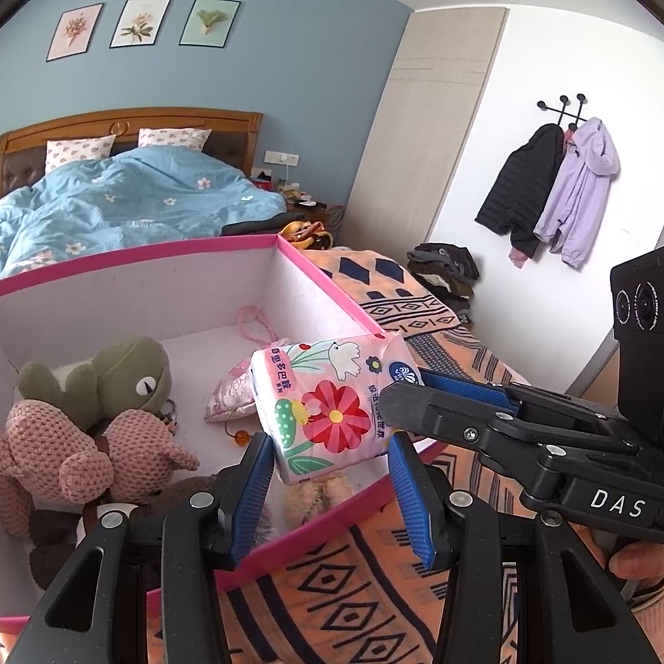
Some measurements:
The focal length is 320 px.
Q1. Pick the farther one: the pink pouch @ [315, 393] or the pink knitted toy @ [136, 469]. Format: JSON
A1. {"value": "pink knitted toy"}

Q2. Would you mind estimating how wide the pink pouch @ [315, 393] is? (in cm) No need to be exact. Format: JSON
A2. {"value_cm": 5}

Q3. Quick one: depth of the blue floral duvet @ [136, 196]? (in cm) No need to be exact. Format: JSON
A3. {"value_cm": 99}

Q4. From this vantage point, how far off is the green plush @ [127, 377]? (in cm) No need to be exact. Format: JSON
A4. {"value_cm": 18}

